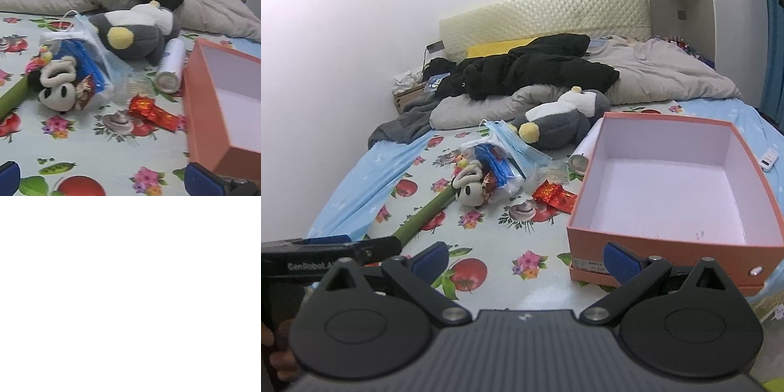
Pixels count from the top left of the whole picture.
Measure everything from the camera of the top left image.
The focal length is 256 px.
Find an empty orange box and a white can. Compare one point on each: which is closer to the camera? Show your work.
Empty orange box: pixel (209, 116), depth ≈ 38.9 cm
White can: pixel (170, 65), depth ≈ 56.0 cm
Depths: 38.9 < 56.0
Closer to the camera: empty orange box
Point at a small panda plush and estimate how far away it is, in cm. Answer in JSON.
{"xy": [58, 91], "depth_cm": 42.2}
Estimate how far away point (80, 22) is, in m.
0.501
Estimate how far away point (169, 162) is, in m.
0.418
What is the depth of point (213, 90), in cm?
39.3
